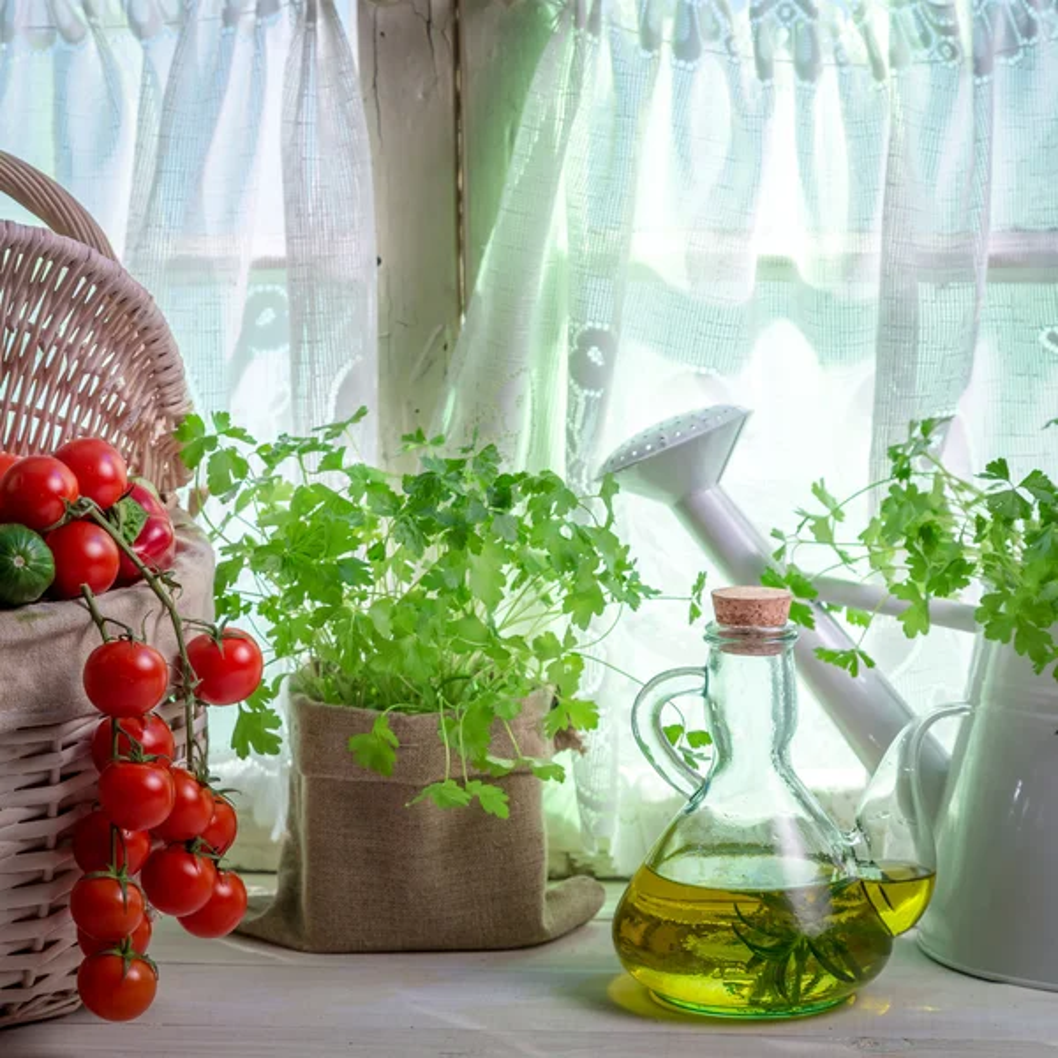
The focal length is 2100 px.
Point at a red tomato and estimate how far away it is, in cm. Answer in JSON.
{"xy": [150, 536], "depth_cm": 92.3}
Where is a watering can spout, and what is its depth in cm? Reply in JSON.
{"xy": [746, 554], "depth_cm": 106.6}
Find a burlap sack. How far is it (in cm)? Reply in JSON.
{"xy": [409, 850], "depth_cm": 101.2}
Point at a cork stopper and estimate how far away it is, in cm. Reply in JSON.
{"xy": [752, 607], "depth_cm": 92.2}
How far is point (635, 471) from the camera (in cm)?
105.1
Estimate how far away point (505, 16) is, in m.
1.135
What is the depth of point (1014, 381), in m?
1.120
